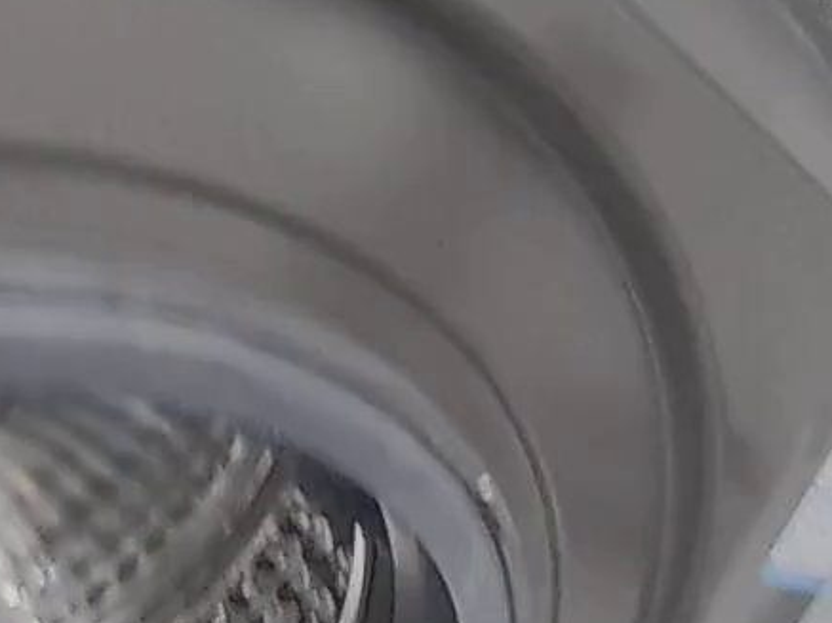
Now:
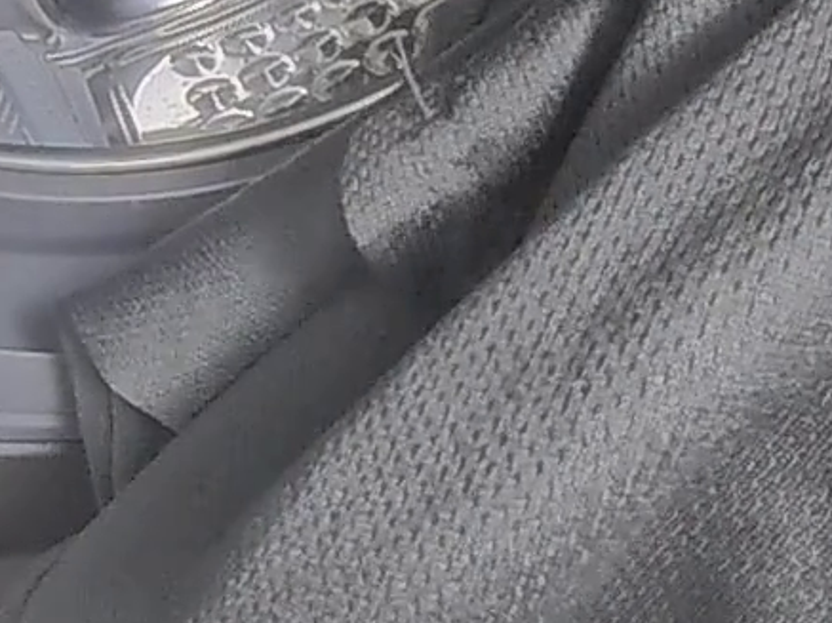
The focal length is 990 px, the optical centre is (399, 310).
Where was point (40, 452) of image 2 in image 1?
out of view
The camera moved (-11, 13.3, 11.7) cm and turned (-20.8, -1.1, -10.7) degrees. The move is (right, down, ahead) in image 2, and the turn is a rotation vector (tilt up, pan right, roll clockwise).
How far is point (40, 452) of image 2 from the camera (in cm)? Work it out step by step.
In image 1: out of view, so can't triangulate
Depth by eye ≈ 21.8 cm
